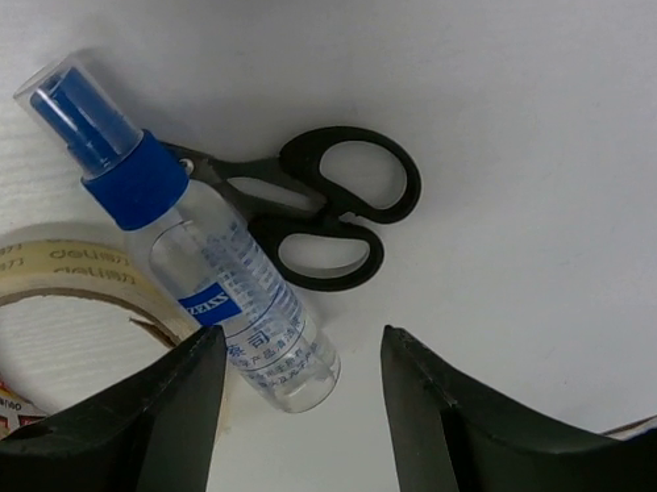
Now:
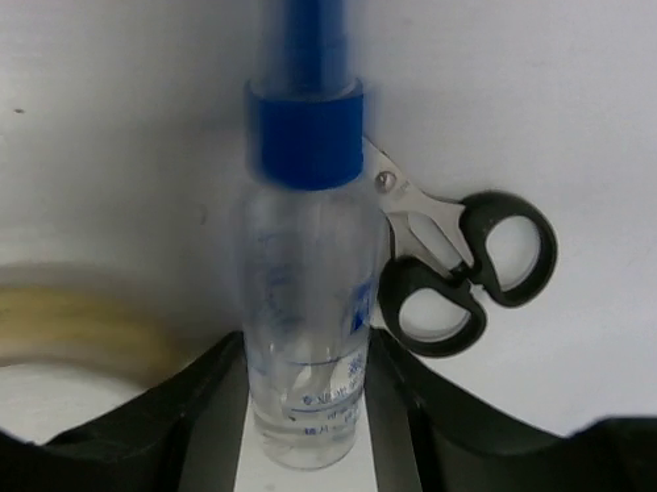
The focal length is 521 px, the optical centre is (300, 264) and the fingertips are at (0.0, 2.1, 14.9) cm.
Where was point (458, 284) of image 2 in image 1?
[322, 220]
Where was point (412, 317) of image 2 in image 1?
[308, 262]
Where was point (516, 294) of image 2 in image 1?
[400, 207]
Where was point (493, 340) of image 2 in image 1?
[397, 256]
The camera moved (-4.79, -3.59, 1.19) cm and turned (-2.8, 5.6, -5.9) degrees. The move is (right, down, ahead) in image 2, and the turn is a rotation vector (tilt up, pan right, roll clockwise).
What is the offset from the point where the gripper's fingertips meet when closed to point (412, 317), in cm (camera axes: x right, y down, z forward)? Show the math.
Match in image 1: (308, 262)
Lens distortion: small
With the camera's turn undone = (308, 262) rotated by (2.8, -5.6, 5.9) degrees = (259, 235)
Parallax in x = 259 − 412 = -153 px
Pixels from centre = 259 − 300 = -41 px
Depth = (focal length × move right − pixels from centre × move ahead) / parallax = (521 × (-4.79) − (-41) × 1.19) / (-153) = (-2495.59 − (-48.79)) / (-153) = -2446.8 / (-153) = 16.0 cm
Right of the camera = (x − centre x) × depth / focal length = (412 − 300) × 16.0 / 521 = 3.4 cm
Down from the camera = (y − centre y) × depth / focal length = (317 − 264) × 16.0 / 521 = 1.6 cm
Offset = (right, down, depth) − fingertips = (3.4, 1.6, 16.0) − (0.0, 2.1, 14.9) = (3.4, -0.5, 1.1) cm
If I closed now, would that point be between the fingertips? maybe
